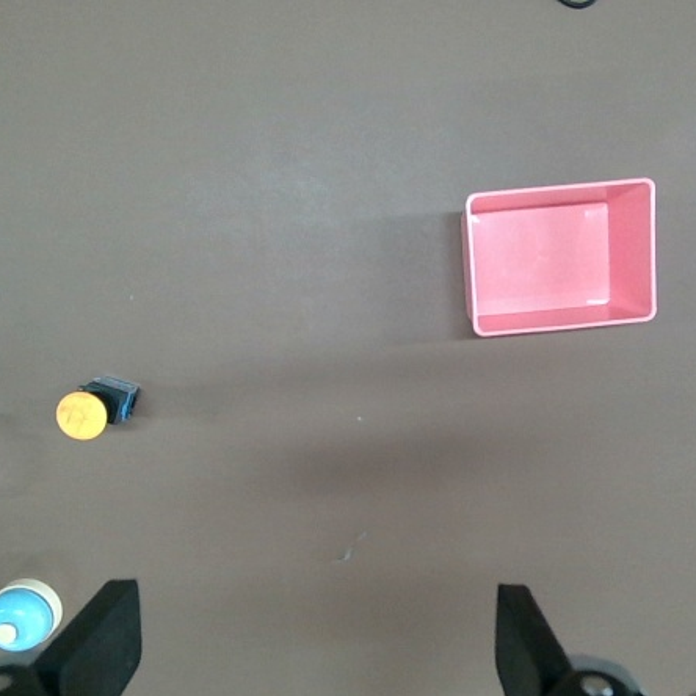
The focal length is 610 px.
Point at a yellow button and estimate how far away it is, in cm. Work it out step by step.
Pixel: (83, 419)
Endpoints: (57, 416), (107, 416)
Size in the image = 107 - 57 = 50 px
True size ≈ 4.0 cm
Distance from the camera = focal length × true size / size in the image = 610 × 4.0 / 50 = 48.8 cm
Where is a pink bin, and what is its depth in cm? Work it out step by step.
Pixel: (560, 257)
Endpoints: (555, 187), (568, 328)
Size in the image = √((568 - 555)² + (328 - 187)²) = 142 px
True size ≈ 11.3 cm
Distance from the camera = focal length × true size / size in the image = 610 × 11.3 / 142 = 48.5 cm
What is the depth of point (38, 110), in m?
0.506
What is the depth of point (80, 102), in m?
0.505
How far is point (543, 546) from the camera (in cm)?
58.1
